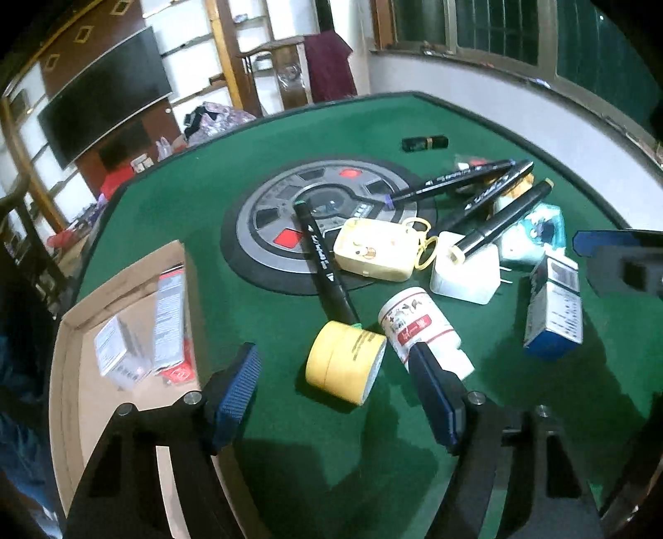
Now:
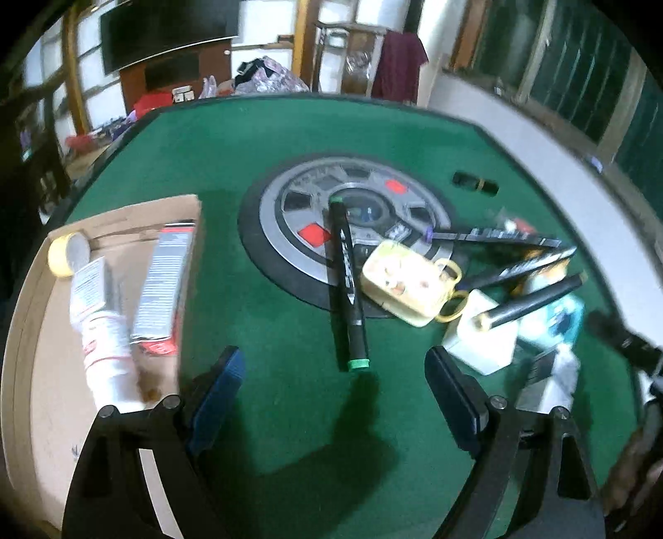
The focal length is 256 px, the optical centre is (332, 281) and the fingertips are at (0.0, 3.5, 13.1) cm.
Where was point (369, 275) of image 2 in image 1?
[340, 252]
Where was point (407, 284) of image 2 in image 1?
[376, 247]
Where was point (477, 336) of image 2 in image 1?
[457, 270]
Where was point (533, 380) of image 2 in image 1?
[535, 293]
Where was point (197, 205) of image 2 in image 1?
[182, 247]
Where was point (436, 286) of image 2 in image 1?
[404, 240]
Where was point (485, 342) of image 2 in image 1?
[468, 273]
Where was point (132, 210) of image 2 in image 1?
[129, 271]
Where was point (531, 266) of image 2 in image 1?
[492, 192]
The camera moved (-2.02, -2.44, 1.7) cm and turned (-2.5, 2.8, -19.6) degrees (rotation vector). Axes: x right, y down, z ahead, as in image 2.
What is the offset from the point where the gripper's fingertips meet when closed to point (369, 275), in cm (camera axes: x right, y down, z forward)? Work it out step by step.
Match in image 1: (340, 252)
Lens distortion: small
Without the rotation = (340, 252) rotated by (2.5, -2.8, 19.6) degrees = (339, 243)
Shift in y = 243 - 275 = -32 px
Pixels from centre = 243 - 281 = -38 px
Depth = (focal length * move down - pixels from centre * move ahead) / shift = (256 * (-2.44) - (-38) * 1.7) / (-32) = (-624.64 - (-64.6)) / (-32) = -560.04 / (-32) = 17.5 cm
Right of the camera = (x - centre x) * depth / focal length = (369 - 332) * 17.5 / 256 = 2.5 cm
Down from the camera = (y - centre y) * depth / focal length = (275 - 281) * 17.5 / 256 = -0.4 cm
Offset = (right, down, depth) - fingertips = (2.5, -0.4, 17.5) - (0.0, 3.5, 13.1) = (2.5, -3.9, 4.4) cm
If I closed now, would that point be between the fingertips? no
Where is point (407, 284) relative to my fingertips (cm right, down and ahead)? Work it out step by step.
Match in image 1: (376, 247)
Lens distortion: small
Without the rotation = (376, 247) rotated by (2.5, -2.8, 19.6) degrees = (374, 251)
Shift in x = 374 - 407 = -33 px
Pixels from centre = 374 - 332 = 42 px
Depth = (focal length * move right - pixels from centre * move ahead) / shift = (256 * (-2.02) - 42 * 1.7) / (-33) = (-517.12 - 71.4) / (-33) = -588.52 / (-33) = 17.8 cm
Right of the camera: about 5.4 cm
Down from the camera: about 0.2 cm
Offset = (right, down, depth) - fingertips = (5.4, 0.2, 17.8) - (0.0, 3.5, 13.1) = (5.4, -3.3, 4.7) cm
If I closed now, would that point be between the fingertips? no
